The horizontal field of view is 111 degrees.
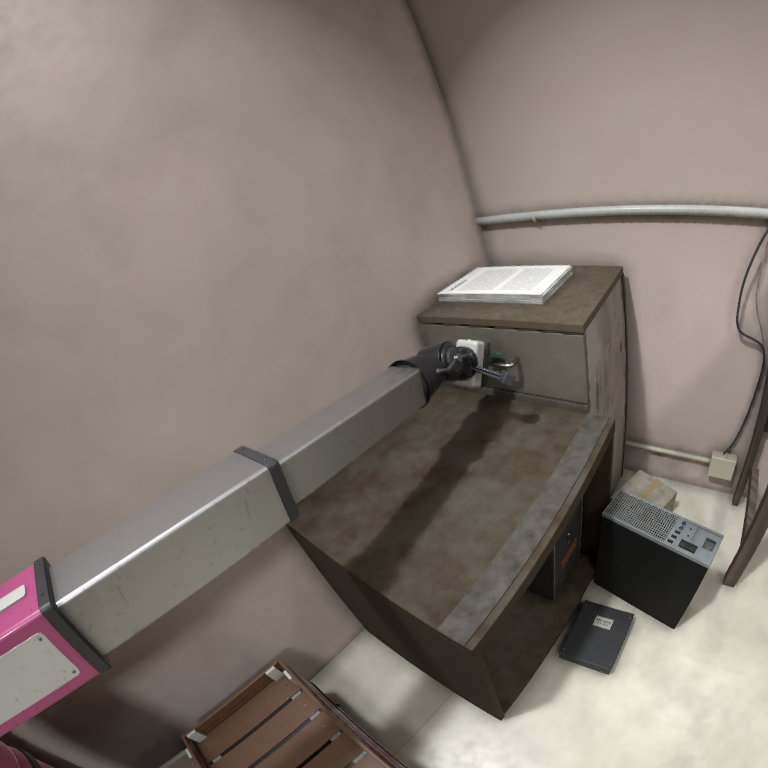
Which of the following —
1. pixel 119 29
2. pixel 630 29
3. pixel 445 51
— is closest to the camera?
pixel 119 29

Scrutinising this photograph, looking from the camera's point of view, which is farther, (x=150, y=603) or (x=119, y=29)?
(x=119, y=29)

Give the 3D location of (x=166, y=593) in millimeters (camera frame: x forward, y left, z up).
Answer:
(328, 225, -217)

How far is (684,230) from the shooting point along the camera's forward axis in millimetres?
726

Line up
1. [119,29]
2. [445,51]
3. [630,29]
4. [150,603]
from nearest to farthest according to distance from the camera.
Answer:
[150,603] < [119,29] < [630,29] < [445,51]

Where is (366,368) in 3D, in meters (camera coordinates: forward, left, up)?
(0.916, 0.040, 0.036)

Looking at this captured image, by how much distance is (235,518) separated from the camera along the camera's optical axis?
0.393 meters

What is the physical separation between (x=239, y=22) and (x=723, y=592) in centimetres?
181.2

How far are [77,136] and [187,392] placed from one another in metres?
0.494

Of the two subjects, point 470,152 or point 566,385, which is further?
point 470,152

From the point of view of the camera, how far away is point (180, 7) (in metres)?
0.446

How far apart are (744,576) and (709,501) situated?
12.19 inches

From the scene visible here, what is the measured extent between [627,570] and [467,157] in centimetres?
122.3

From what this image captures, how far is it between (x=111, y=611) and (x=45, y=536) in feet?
1.194

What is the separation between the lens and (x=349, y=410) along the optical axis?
0.543m

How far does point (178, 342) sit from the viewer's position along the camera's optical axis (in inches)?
24.22

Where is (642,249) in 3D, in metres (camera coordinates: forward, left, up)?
(0.837, -0.670, 0.348)

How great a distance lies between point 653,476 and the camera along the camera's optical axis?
115.1 centimetres

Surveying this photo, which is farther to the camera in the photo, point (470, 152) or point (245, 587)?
point (470, 152)

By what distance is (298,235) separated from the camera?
0.742 metres

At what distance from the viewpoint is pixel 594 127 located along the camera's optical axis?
74.1 centimetres

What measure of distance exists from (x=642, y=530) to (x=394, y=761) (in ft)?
2.357

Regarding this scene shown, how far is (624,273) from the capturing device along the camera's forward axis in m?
0.910
